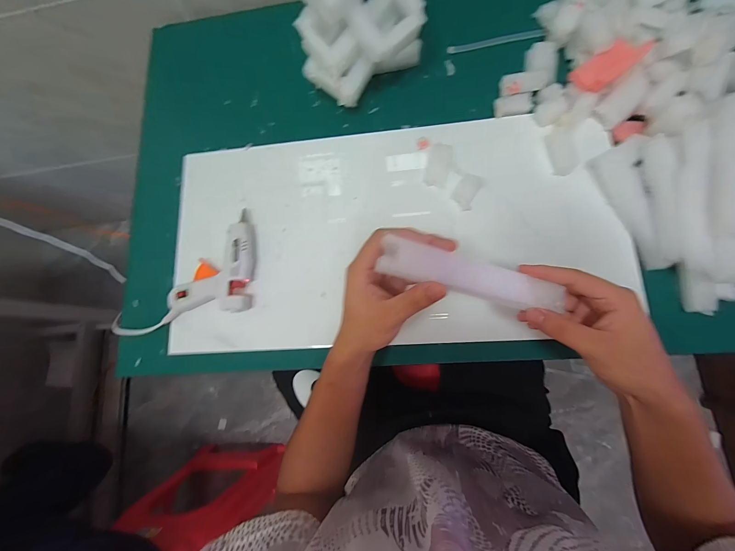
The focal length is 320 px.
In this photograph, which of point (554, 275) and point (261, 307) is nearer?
point (554, 275)

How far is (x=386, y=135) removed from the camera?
1.480 feet

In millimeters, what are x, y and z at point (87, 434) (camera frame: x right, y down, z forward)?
(-956, 543, 1081)

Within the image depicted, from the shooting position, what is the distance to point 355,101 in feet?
1.452

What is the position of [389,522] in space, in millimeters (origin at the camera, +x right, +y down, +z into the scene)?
(20, 231, 295)

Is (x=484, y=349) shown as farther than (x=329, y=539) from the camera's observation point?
Yes

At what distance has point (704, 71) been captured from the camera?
37.6cm

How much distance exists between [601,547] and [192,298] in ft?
1.567

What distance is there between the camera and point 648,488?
0.319 meters

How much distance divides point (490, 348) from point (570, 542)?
199 mm

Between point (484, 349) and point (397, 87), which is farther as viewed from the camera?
point (397, 87)

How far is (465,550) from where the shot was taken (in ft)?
0.771

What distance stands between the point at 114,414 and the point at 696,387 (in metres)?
1.899

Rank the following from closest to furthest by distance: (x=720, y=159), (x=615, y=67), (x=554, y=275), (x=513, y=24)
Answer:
(x=554, y=275) → (x=720, y=159) → (x=615, y=67) → (x=513, y=24)

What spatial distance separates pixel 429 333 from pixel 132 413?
4.132 ft

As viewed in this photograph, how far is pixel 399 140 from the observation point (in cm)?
44.3

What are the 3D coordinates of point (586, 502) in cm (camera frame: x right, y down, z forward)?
(65.2, 67.4, 94.3)

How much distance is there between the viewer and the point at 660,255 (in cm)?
35.5

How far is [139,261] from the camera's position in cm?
46.1

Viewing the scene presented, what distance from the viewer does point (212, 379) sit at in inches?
43.07

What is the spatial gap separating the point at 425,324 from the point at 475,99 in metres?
0.318

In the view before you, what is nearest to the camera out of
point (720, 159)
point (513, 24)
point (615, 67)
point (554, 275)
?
point (554, 275)

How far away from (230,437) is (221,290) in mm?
907
